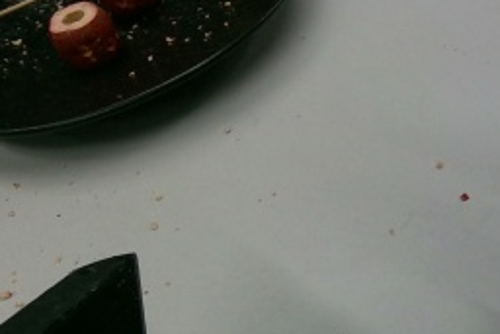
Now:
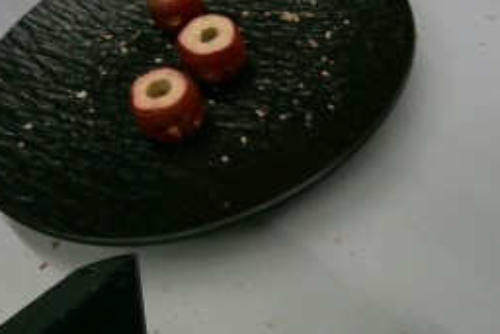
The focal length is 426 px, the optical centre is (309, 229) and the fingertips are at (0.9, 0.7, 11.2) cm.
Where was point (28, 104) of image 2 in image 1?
out of view
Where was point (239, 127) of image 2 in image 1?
[149, 52]
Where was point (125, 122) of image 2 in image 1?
[51, 58]
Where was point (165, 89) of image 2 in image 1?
[79, 17]
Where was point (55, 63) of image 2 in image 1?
out of view
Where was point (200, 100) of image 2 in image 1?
[112, 27]
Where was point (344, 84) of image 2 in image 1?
[240, 5]
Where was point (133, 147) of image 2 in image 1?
[55, 76]
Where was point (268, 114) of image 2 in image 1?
[176, 39]
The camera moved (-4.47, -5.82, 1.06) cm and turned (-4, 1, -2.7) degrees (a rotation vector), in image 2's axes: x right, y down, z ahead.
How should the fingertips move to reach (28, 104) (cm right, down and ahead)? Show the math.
In image 1: out of view, so can't triangulate
Depth ≈ 20.1 cm
Right of the camera ≈ -13.4 cm
Down from the camera ≈ -6.0 cm
From the fingertips = (right, down, depth) - fingertips = (-13.4, -6.0, 20.1) - (0.9, 0.7, 11.2) = (-14.3, -6.7, 8.9) cm
Between the fingers? no
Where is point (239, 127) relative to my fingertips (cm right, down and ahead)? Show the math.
In image 1: (149, 52)
Lens distortion: small
Corrected for the turn = (149, 52) rotated by (4, -1, 2.7) degrees = (145, 7)
Shift in y = 7 - 127 = -120 px
Pixels from centre = 7 - 229 = -222 px
Depth = (focal length · move down - pixels from centre · move ahead) / shift = (426 · (-5.82) - (-222) · 1.06) / (-120) = (-2479.32 - (-235.32)) / (-120) = -2244 / (-120) = 18.7 cm
Right of the camera = (x - centre x) · depth / focal length = (239 - 309) · 18.7 / 426 = -3.1 cm
Down from the camera = (y - centre y) · depth / focal length = (127 - 229) · 18.7 / 426 = -4.5 cm
From the fingertips = (right, down, depth) - fingertips = (-3.1, -4.5, 18.7) - (0.9, 0.7, 11.2) = (-4.0, -5.2, 7.5) cm
Between the fingers? no
